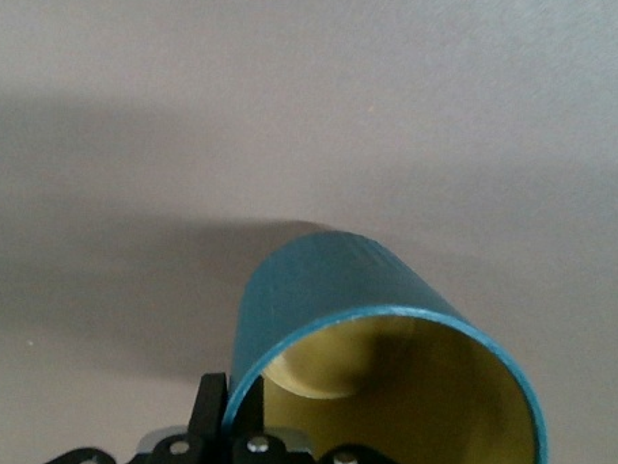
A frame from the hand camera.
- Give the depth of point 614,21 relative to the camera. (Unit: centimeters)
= 21.5
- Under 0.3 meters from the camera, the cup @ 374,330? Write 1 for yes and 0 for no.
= 1
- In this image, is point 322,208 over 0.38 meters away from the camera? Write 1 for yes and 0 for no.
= 0
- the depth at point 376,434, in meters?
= 0.201
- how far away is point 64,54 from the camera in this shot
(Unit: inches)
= 8.1
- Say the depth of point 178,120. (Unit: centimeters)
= 21.7
